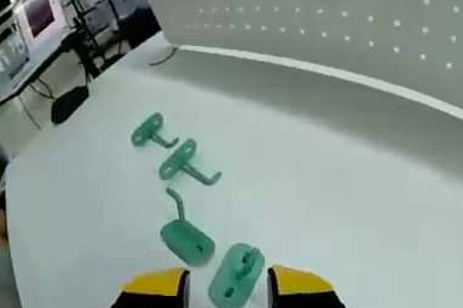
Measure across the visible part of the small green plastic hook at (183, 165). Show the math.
Real span ~ 3.5 cm
Opposite edges: (172, 154), (200, 182)
Span in pixels = sqrt((200 - 172)**2 + (182 - 154)**2) = 40 px
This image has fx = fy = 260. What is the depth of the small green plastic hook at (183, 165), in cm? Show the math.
Depth = focal length * real span / span in pixels = 260 * 3.5 / 40 = 22.8 cm
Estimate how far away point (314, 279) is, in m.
0.090
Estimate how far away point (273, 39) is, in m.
0.281
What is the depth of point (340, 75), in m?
0.251
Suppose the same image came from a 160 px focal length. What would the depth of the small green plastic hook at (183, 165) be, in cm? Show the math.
Depth = focal length * real span / span in pixels = 160 * 3.5 / 40 = 14.0 cm
